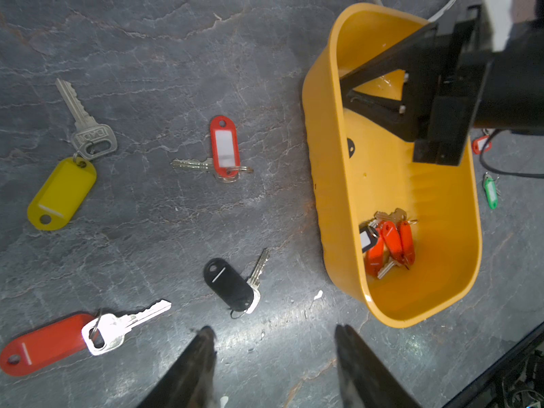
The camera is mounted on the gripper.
Looking from the bottom of the picture upward, is the yellow tag located at (58, 199) seen earlier than the plain red tag located at (54, 342)?
Options: no | yes
no
If this photo were rotated 180 degrees, which would then sit nearer the bottom edge, the yellow tag located at (58, 199) or the plain red tag located at (54, 342)?
Options: the plain red tag | the yellow tag
the yellow tag
If the yellow tag located at (58, 199) slid straight toward the gripper, which way would it move across this image, right or left?
Options: right | left
right
